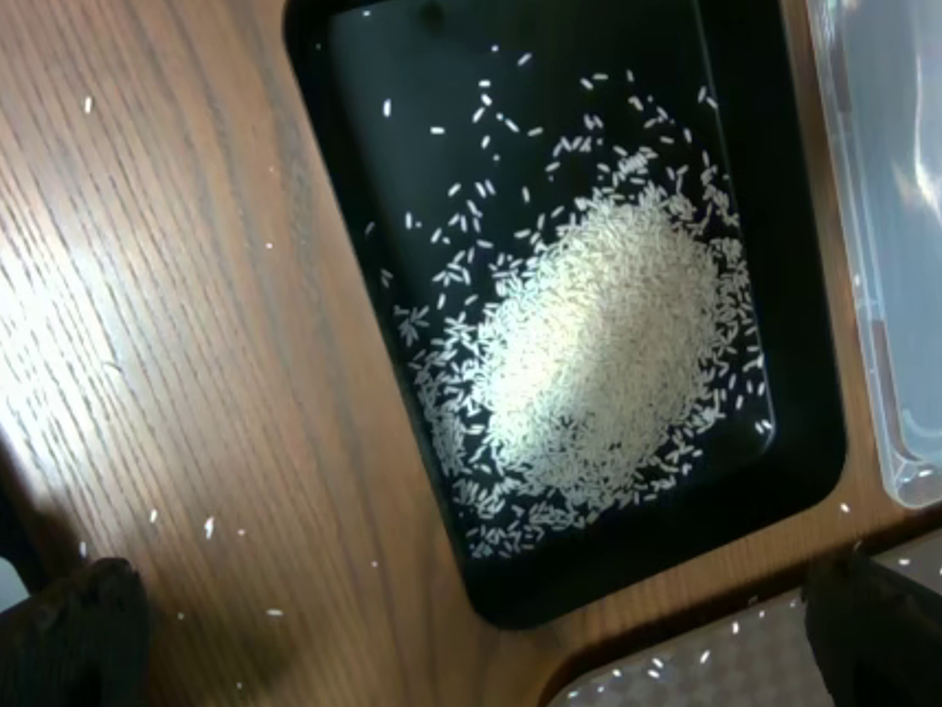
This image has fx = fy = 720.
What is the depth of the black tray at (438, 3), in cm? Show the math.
True span ≈ 18.9 cm
Opposite edges: (376, 309), (803, 168)
Span in the image = √((803 - 376)² + (309 - 168)²) = 450 px
Depth = focal length · true span / span in the image = 720 · 18.9 / 450 = 30.2 cm
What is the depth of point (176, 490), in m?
0.300
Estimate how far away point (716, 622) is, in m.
0.376
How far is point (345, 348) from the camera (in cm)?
30.4
